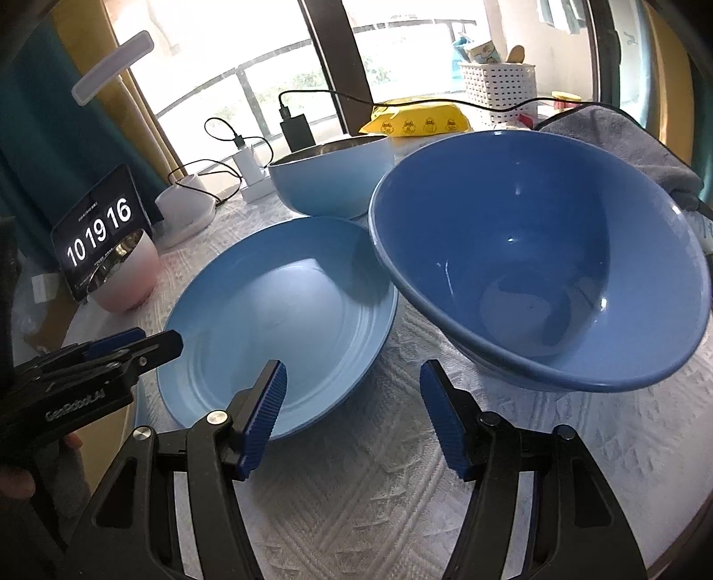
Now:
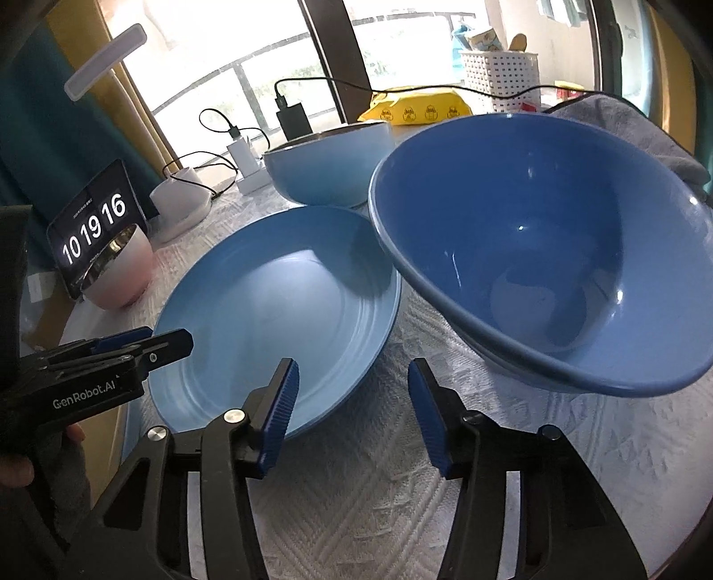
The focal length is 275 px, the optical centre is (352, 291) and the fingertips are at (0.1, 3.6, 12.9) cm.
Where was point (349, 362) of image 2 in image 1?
[348, 364]
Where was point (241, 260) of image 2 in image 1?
[246, 268]
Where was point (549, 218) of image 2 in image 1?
[539, 230]
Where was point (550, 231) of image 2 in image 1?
[540, 242]
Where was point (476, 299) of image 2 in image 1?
[467, 307]
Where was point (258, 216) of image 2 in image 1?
[262, 224]
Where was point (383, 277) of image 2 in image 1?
[381, 285]
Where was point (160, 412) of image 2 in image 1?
[169, 408]
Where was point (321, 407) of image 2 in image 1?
[321, 406]
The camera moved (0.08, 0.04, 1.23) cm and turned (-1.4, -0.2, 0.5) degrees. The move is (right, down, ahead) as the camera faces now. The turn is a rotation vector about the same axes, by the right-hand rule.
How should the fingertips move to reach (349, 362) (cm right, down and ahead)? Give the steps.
In image 1: (348, 364)
Lens distortion: small
With the camera's turn undone = (348, 364) rotated by (1.4, 0.2, -0.5) degrees = (350, 357)
Disparity in y = 357 - 362 = -5 px, too small to triangulate
Estimated depth ≈ 14.4 cm
Right of the camera = (x - centre x) × depth / focal length = (349 - 352) × 14.4 / 275 = -0.2 cm
Down from the camera = (y - centre y) × depth / focal length = (362 - 291) × 14.4 / 275 = 3.7 cm
Offset = (right, down, depth) - fingertips = (-0.2, 3.7, 14.4) - (0.1, 3.6, 12.9) = (-0.3, 0.1, 1.5) cm
Between the fingers? maybe
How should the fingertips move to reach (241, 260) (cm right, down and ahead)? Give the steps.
In image 1: (246, 268)
Lens distortion: small
With the camera's turn undone = (246, 268) rotated by (1.4, 0.2, -0.5) degrees = (247, 262)
Disparity in x = 247 - 241 = 6 px, too small to triangulate
Estimated depth ≈ 23.0 cm
Right of the camera ≈ -9.9 cm
Down from the camera ≈ -2.8 cm
Offset = (right, down, depth) - fingertips = (-9.9, -2.8, 23.0) - (0.1, 3.6, 12.9) = (-10.0, -6.4, 10.1) cm
Between the fingers? no
